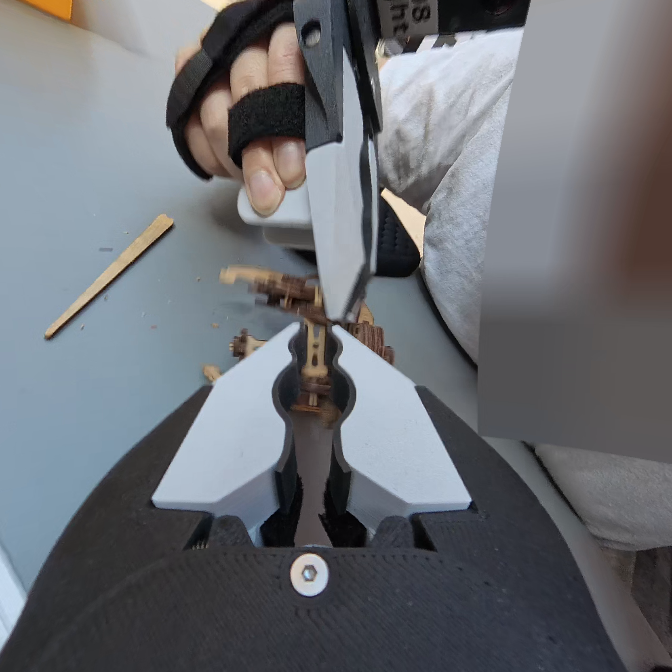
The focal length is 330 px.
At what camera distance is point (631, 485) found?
0.245 m

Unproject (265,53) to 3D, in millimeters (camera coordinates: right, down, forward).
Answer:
(-32, -123, 147)

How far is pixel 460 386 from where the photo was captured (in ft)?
1.004

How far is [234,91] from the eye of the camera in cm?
14.7

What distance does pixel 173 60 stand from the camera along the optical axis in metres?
0.314

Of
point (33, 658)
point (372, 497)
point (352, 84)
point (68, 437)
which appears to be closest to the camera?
point (33, 658)

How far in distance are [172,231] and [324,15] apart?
0.449 ft

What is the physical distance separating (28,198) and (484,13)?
0.233m

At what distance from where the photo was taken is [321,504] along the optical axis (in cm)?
16.2

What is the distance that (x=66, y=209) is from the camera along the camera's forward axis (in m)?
0.165

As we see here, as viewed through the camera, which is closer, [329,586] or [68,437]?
[329,586]

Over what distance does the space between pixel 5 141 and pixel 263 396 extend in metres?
0.208

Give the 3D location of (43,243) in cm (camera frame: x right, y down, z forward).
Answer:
(-13.9, -4.3, 14.9)

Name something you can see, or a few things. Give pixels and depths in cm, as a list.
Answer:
- wooden model (314, 353): 13.3 cm

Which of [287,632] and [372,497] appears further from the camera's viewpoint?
[372,497]

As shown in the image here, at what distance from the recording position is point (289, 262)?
25.3cm

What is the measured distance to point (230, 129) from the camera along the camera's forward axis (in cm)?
13.8

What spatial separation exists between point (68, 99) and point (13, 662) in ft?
0.947
